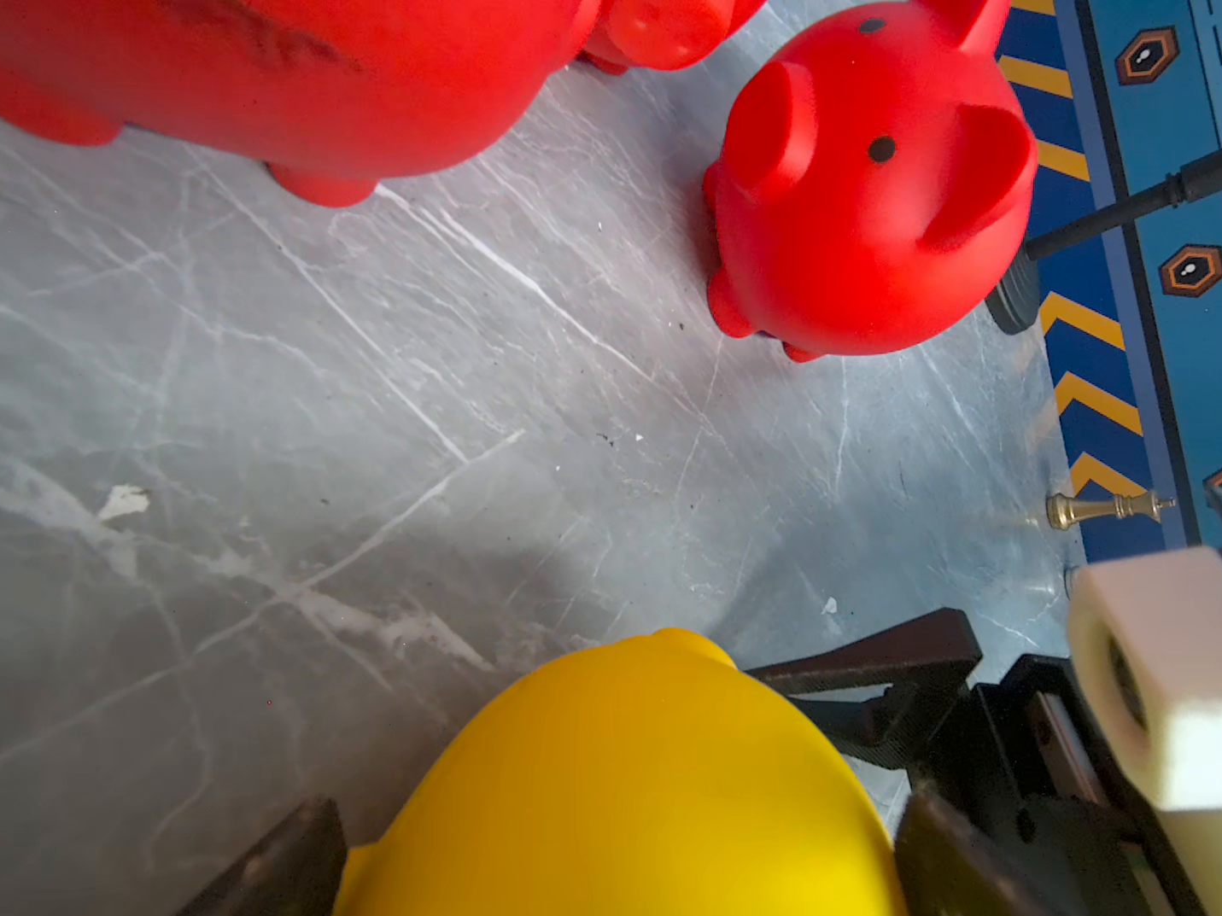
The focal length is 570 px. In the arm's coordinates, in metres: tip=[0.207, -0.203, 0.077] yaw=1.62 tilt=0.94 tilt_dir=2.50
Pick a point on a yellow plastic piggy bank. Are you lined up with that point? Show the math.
Yellow plastic piggy bank: pixel (634, 859)
Where the gripper would land if it went straight down: (624, 828)
Gap right in the image ~ -0.010 m
Gap up in the image ~ 0.001 m
Image right, in the arm's axes = (cos(yaw), sin(yaw)) = (cos(1.62), sin(1.62)) = (-0.049, 0.999)
Image up, in the arm's axes = (-sin(yaw), cos(yaw)) = (-0.999, -0.049)
Move = gap right * image right + gap up * image up = -0.010 * (-0.049, 0.999) + 0.001 * (-0.999, -0.049) = (-0.001, -0.010) m
Goal = tip + move = (0.207, -0.203) + (-0.001, -0.010) = (0.206, -0.213) m
Distance to move = sqrt((-0.001)**2 + (-0.010)**2) = 0.010 m
Lined up (within 0.02 m)? 0.010 < 0.02, so yes
